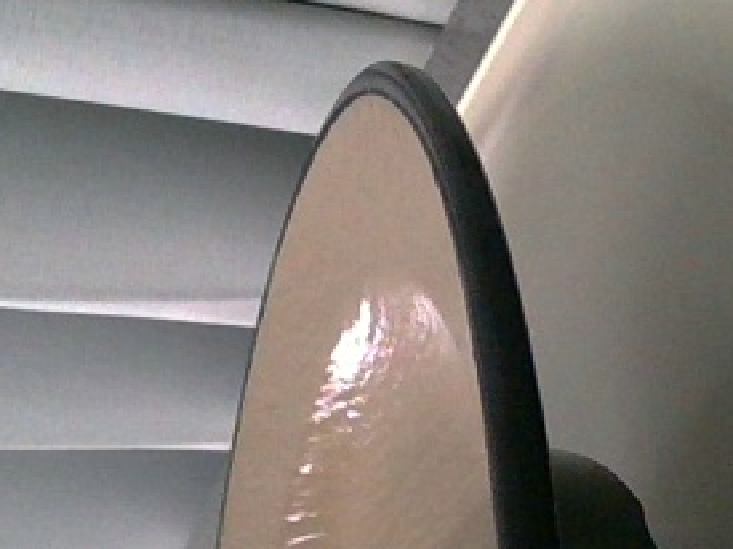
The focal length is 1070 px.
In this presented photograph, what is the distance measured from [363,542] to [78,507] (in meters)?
0.435

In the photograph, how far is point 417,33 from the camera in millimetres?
342

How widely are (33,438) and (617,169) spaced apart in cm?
35.8

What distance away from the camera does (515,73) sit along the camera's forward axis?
0.262m

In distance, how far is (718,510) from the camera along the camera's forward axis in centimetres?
17.9

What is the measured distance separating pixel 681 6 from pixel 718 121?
0.084 ft

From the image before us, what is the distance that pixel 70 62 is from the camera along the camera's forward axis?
325 mm

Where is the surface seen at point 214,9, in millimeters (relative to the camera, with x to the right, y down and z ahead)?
(-44, -78, 323)

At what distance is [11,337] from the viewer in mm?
469

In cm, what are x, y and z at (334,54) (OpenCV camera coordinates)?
(-1.0, -6.8, 33.9)

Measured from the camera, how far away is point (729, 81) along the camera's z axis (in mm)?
185

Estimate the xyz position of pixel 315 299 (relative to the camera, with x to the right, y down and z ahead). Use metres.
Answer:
(-0.010, 0.005, 0.212)

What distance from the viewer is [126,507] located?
0.612 metres

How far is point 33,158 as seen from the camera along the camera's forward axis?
0.380 meters

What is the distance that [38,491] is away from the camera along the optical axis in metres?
0.588

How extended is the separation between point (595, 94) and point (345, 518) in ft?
0.343

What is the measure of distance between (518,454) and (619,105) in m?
0.152

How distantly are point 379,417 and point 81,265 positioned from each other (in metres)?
0.228
